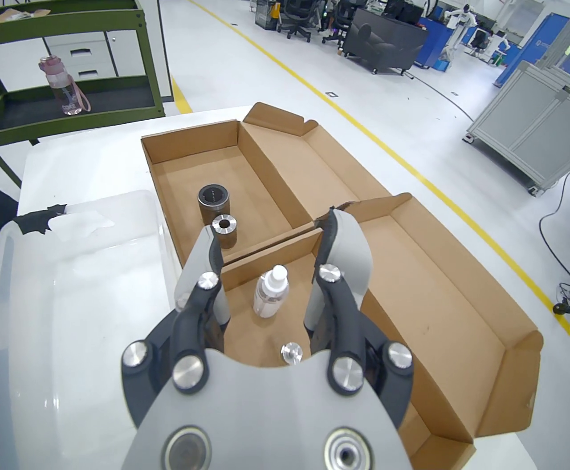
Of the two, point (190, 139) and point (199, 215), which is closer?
point (199, 215)

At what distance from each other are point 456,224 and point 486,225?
0.275 meters

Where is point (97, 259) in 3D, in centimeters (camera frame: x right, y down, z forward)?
(-29.5, 5.7, 33.5)

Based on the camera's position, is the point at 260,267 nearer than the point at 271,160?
Yes

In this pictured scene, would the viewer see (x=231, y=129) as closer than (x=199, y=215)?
No

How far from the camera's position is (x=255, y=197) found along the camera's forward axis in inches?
17.48

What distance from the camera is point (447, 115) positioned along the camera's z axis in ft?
7.768

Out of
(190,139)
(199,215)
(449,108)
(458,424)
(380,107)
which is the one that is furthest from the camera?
(449,108)

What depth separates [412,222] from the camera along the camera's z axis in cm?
42.5

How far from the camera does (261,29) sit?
3.220 meters

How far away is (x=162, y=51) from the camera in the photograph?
1.464 metres

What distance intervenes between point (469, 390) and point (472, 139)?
2.724m

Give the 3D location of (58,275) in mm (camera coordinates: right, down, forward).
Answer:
(-344, 79, 310)

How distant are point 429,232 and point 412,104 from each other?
106.97 inches

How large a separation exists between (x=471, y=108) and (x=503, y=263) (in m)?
2.633

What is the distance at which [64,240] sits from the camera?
30.3 cm

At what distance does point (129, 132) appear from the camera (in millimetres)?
514

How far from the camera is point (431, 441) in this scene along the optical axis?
24.3 centimetres

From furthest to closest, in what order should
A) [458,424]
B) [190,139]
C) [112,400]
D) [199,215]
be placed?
1. [190,139]
2. [199,215]
3. [112,400]
4. [458,424]

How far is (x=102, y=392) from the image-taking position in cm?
24.4

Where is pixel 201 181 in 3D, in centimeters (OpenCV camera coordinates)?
(-16.5, -9.1, 45.0)

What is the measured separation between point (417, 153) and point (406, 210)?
1.693 metres

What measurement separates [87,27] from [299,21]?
384.6 centimetres
